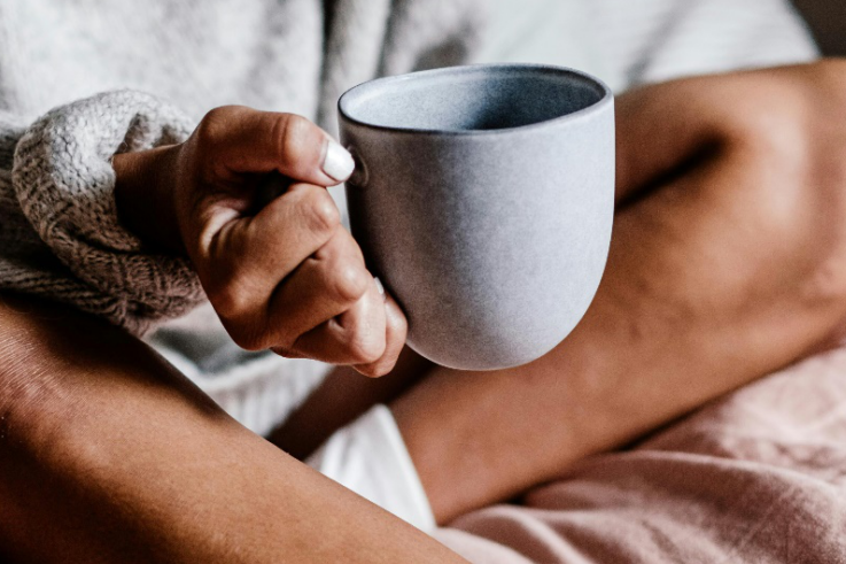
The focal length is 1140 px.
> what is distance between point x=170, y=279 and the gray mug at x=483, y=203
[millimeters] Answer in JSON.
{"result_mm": 134}
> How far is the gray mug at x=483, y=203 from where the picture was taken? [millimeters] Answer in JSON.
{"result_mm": 347}
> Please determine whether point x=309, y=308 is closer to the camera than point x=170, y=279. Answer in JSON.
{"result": true}
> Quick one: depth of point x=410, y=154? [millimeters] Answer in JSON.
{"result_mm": 345}
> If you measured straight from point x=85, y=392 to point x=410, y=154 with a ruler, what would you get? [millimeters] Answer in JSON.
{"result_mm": 143}
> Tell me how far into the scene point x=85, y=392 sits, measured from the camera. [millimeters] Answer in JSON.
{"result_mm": 393}
